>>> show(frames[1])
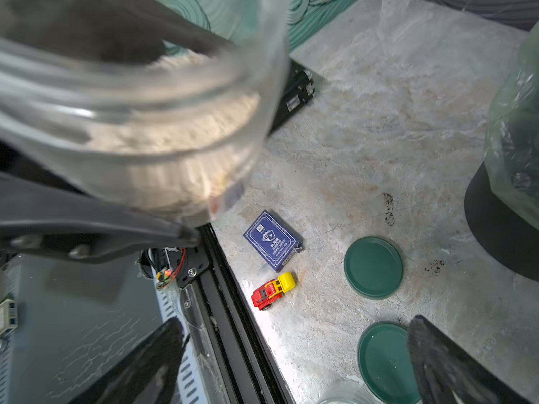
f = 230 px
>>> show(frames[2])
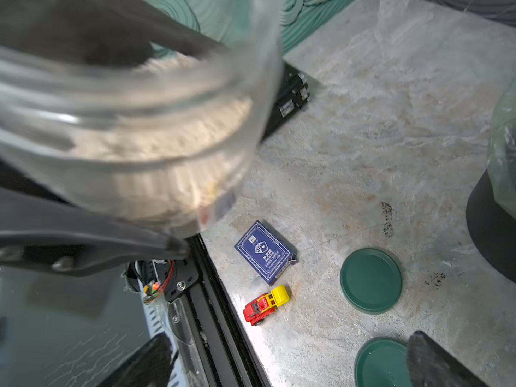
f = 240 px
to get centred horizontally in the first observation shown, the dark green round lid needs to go left.
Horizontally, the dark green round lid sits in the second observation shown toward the right.
